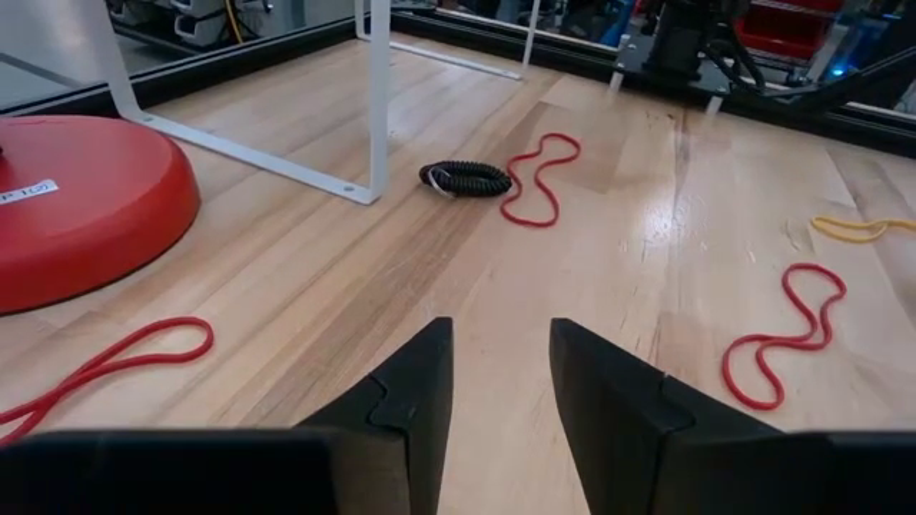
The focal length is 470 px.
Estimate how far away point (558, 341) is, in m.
0.096
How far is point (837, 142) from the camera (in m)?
0.473
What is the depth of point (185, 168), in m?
0.252
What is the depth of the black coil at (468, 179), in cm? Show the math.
Real span ≈ 5.9 cm
Endpoints: (421, 179), (510, 179)
Apparent span = 510 - 421 = 89 px
Distance from the camera = focal length · real span / apparent span = 470 · 5.9 / 89 = 31.2 cm
